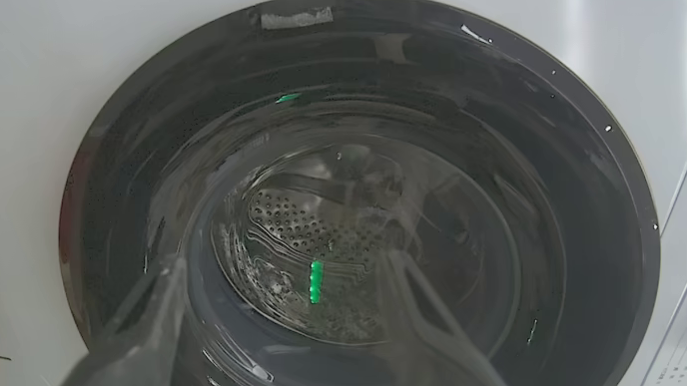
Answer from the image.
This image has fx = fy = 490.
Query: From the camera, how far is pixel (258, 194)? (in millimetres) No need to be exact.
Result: 431 mm
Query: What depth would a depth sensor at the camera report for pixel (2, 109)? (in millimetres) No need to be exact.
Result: 414 mm
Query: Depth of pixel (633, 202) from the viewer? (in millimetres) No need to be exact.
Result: 378 mm
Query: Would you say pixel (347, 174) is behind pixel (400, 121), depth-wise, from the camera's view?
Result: yes
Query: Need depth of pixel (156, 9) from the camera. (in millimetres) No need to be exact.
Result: 373 mm
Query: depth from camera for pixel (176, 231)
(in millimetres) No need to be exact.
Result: 421 mm
